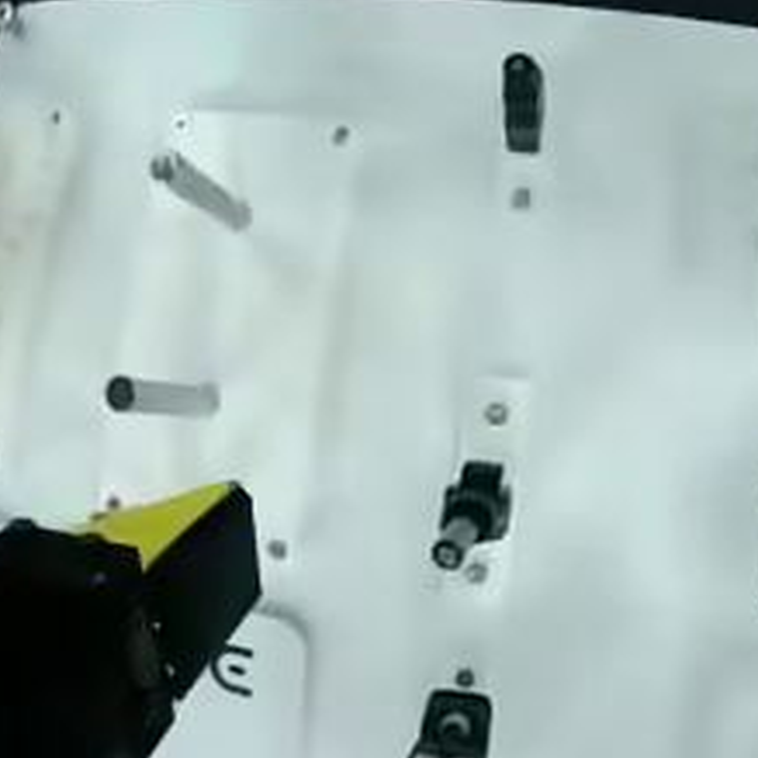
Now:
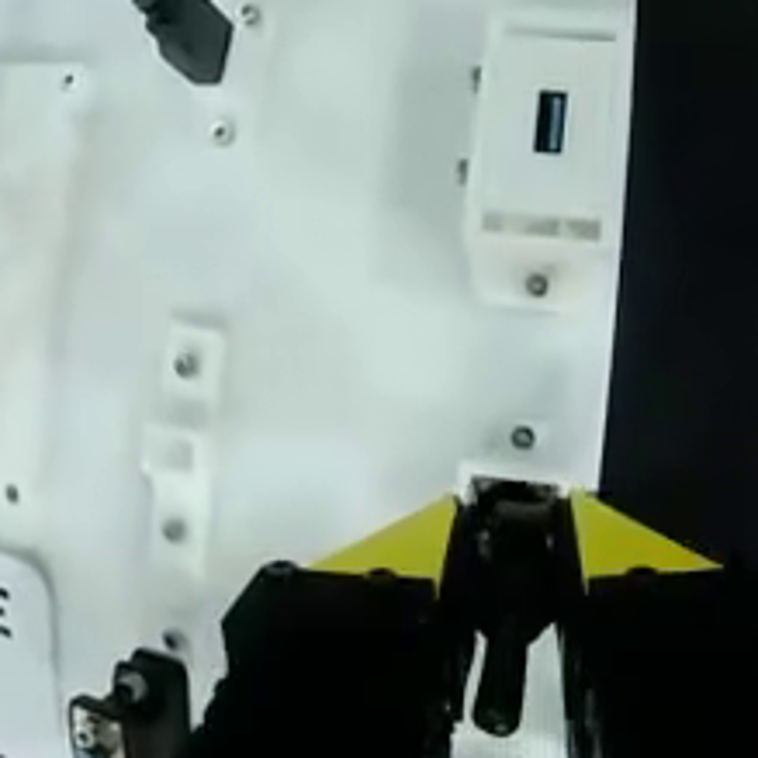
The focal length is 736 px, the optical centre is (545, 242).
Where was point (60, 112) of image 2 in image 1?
[333, 166]
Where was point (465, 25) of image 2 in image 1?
[730, 114]
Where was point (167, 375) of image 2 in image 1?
[474, 423]
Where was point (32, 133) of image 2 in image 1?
[297, 184]
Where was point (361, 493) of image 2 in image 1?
[662, 515]
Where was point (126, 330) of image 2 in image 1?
[414, 380]
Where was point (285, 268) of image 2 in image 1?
[589, 321]
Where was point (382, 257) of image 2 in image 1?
[679, 311]
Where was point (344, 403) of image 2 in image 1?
[649, 437]
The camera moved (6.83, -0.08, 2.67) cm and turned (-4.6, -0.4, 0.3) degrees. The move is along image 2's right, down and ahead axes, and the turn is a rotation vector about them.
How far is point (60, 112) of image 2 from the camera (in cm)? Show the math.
Match in image 1: (333, 166)
Lens distortion: too large to triangulate
Depth by eye ≈ 16.0 cm
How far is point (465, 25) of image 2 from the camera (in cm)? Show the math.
Match in image 1: (730, 114)
Lens distortion: too large to triangulate
Depth by eye ≈ 16.1 cm
